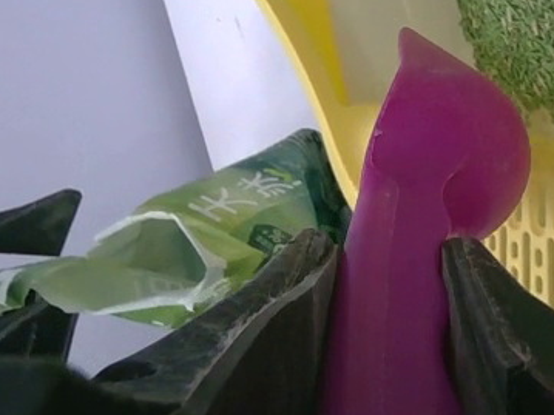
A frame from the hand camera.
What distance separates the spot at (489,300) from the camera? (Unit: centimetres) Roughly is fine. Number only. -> 9
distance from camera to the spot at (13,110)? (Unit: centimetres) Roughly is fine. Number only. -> 95
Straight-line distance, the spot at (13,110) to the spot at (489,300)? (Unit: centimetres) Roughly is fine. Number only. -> 95
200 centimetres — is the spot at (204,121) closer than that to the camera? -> Yes
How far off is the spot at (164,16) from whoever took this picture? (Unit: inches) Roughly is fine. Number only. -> 40
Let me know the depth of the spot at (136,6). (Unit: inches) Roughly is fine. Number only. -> 40
